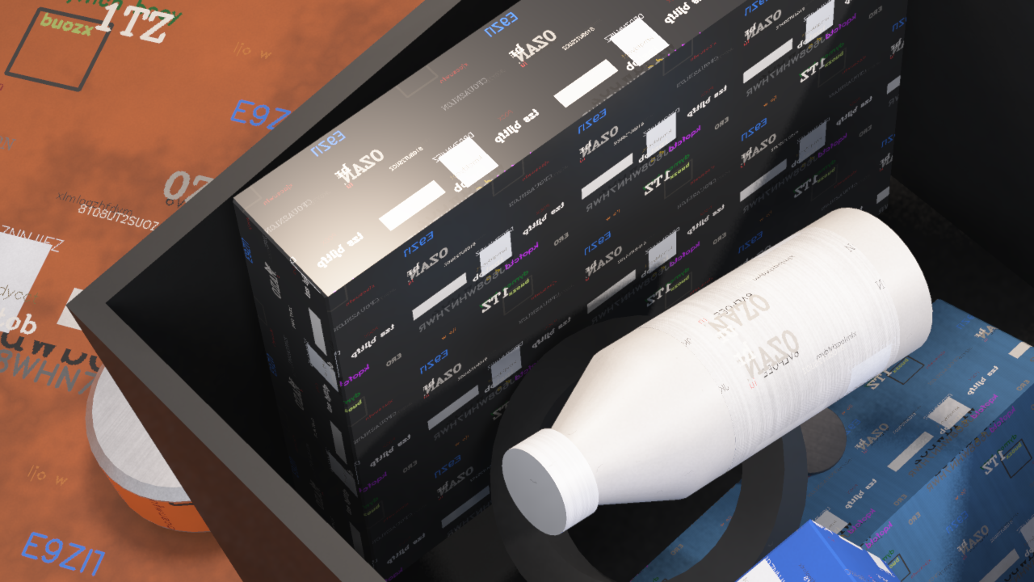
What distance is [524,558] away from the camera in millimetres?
1048

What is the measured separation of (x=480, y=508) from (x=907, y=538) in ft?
0.518

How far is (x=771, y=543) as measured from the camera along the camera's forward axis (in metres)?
1.019

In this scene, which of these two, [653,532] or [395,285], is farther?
[653,532]

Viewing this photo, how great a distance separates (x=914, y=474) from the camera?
3.446ft

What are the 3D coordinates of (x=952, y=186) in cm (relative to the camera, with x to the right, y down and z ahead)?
(16.3, -3.9, 117.3)

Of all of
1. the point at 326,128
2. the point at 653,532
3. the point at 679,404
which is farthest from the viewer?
the point at 653,532

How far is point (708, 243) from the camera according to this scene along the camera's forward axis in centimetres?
109.3

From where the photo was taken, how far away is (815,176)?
1115mm

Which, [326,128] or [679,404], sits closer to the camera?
[679,404]

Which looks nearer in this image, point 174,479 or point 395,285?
point 395,285

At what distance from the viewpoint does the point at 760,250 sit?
3.695 feet

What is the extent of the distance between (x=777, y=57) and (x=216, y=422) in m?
0.225

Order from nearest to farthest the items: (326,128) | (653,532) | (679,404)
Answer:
(679,404) → (326,128) → (653,532)

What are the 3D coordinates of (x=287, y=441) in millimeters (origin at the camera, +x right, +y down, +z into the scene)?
(-79, 52, 1082)

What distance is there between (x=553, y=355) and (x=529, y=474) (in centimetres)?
11.1

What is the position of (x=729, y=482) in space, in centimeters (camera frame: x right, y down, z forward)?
(7.9, 7.1, 116.4)

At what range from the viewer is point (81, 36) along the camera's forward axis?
1333mm

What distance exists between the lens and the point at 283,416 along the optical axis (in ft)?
3.497

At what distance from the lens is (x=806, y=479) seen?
103.7 centimetres

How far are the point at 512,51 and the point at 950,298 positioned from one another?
27.1cm

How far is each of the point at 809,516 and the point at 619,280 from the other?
103 mm

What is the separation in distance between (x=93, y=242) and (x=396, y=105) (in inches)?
13.14
